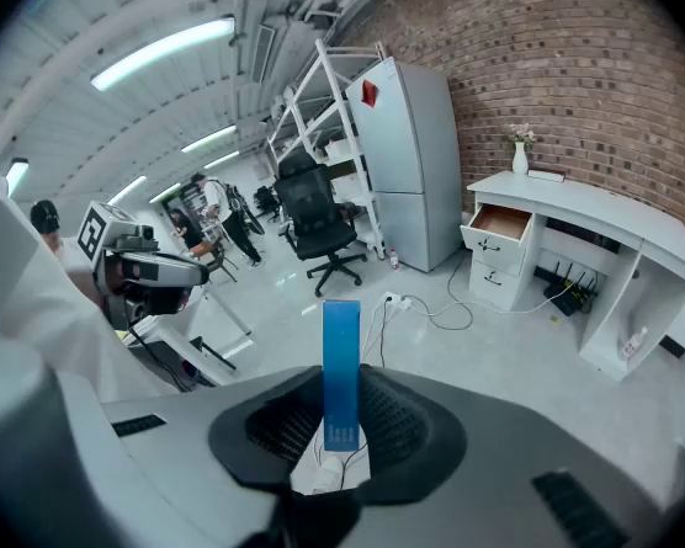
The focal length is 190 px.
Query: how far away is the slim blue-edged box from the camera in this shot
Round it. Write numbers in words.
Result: Ten centimetres.
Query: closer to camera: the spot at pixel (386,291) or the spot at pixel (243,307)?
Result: The spot at pixel (386,291).
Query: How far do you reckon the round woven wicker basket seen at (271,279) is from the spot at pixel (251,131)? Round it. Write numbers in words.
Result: Round woven wicker basket not found.
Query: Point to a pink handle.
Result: Not visible.
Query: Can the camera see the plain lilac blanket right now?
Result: No.
